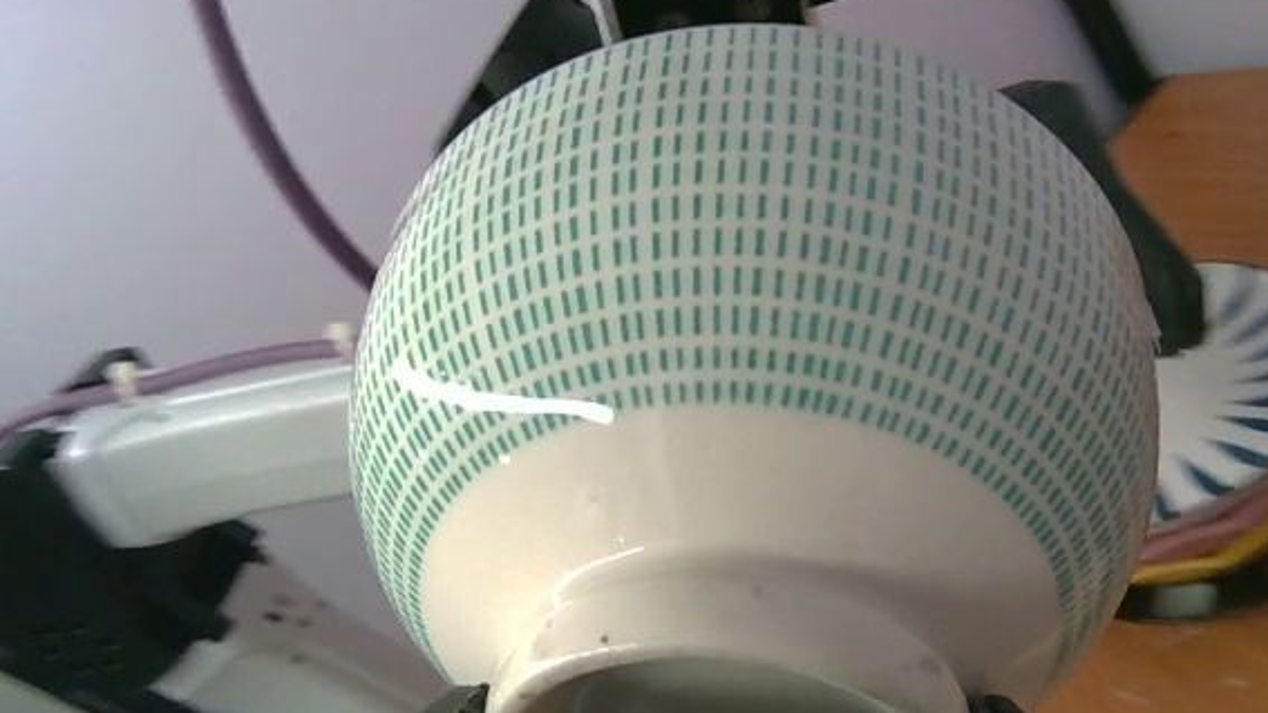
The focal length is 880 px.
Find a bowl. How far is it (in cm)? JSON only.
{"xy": [756, 407], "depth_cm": 7.9}
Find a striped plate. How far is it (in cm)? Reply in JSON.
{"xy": [1244, 396], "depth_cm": 44.7}
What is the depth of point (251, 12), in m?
0.591
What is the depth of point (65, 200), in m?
0.587
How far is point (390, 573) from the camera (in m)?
0.105
